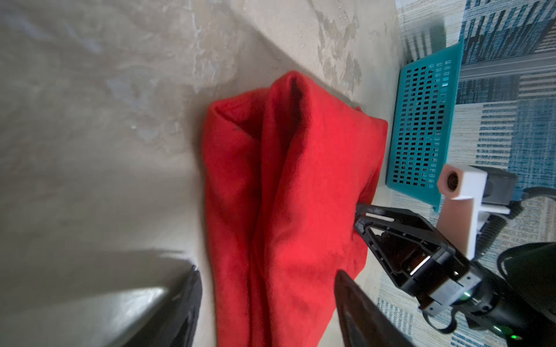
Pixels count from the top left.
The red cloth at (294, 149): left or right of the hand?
From what I can see, right.
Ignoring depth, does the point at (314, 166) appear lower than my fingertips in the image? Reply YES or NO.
NO.
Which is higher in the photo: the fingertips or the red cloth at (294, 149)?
The red cloth at (294, 149) is higher in the photo.
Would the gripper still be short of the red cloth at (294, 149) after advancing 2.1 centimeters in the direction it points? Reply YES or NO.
YES
